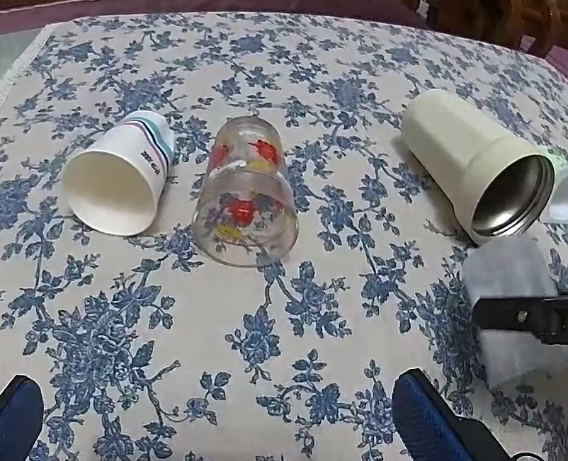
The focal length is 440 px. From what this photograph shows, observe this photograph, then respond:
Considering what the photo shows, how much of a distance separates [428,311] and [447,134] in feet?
0.476

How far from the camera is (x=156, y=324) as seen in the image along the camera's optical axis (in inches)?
9.85

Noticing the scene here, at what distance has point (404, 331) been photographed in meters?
0.267

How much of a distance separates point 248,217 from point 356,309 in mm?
96

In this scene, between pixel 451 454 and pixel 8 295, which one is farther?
pixel 8 295

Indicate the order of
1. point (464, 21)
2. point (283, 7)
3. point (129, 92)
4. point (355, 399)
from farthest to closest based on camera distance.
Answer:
1. point (283, 7)
2. point (464, 21)
3. point (129, 92)
4. point (355, 399)

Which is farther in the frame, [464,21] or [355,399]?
[464,21]

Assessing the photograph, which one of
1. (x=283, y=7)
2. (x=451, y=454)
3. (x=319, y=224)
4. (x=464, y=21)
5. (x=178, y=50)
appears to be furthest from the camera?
(x=283, y=7)

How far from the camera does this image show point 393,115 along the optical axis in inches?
18.28

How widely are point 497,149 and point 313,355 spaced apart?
197 millimetres

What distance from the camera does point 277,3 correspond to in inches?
42.31

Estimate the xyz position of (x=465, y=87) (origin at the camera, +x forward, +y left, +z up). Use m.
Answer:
(0.562, -0.264, 0.203)

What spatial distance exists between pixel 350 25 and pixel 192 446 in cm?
67.9

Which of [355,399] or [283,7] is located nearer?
[355,399]

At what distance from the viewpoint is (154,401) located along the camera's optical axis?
0.216 metres

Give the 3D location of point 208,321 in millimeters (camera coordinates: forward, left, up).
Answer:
(258, 45, -55)

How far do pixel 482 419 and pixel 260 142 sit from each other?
0.766 ft

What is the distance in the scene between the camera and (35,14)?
0.980 meters

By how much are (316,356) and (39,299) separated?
18.0 cm

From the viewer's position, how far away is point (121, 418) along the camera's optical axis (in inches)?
8.08

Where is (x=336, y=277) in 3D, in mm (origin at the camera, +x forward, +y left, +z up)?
(294, -36, -31)

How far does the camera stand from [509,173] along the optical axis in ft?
1.125

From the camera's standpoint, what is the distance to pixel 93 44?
52.0cm
